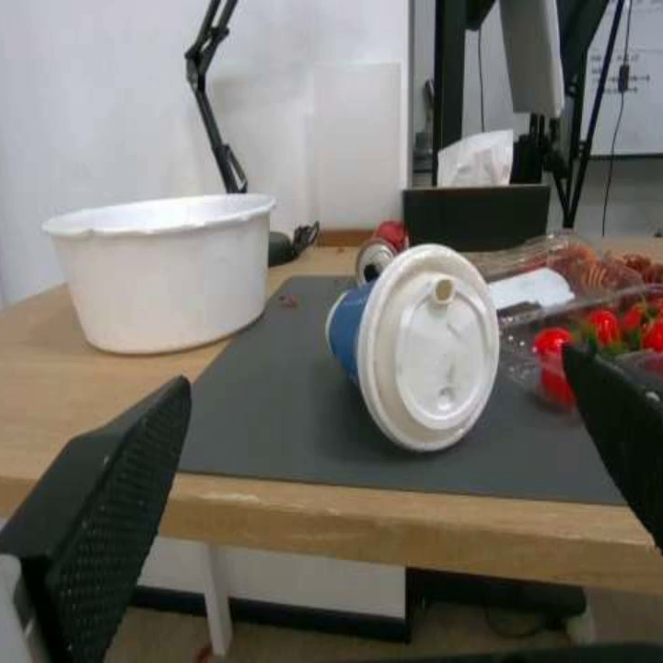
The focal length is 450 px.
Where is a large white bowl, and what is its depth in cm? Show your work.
Location: (162, 266)
Opposite edges: (68, 285), (267, 266)
Size in the image = √((267 − 68)² + (285 − 266)²) = 200 px
Actual size ≈ 18.1 cm
Distance from the camera = focal length × actual size ÷ size in the image = 450 × 18.1 ÷ 200 = 40.7 cm
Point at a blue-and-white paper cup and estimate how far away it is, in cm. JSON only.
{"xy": [410, 346], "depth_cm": 24.0}
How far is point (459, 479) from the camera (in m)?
0.243
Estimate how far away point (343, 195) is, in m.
0.798
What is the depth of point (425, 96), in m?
2.553
